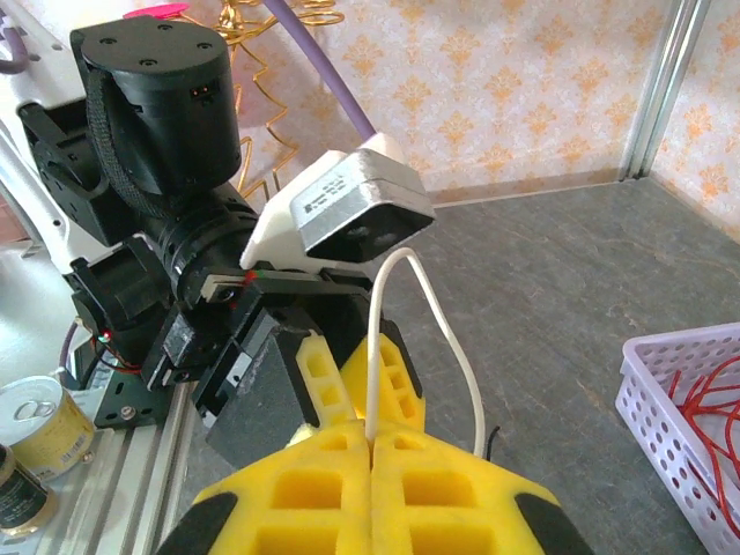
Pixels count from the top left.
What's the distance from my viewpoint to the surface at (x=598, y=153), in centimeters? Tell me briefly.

From the lens, the surface at (x=598, y=153) is about 79.0 cm away.

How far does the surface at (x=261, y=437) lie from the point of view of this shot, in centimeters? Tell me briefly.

The range from the camera to the surface at (x=261, y=437) is 15.8 cm.

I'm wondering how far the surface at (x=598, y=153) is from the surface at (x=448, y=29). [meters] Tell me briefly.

As the crow flies, the surface at (x=448, y=29) to the surface at (x=598, y=153) is 0.354 m.

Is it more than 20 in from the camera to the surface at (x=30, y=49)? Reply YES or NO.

NO

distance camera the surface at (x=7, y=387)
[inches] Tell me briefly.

The distance from the camera to the surface at (x=7, y=387) is 16.3 in.

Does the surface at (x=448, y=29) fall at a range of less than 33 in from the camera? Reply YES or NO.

YES

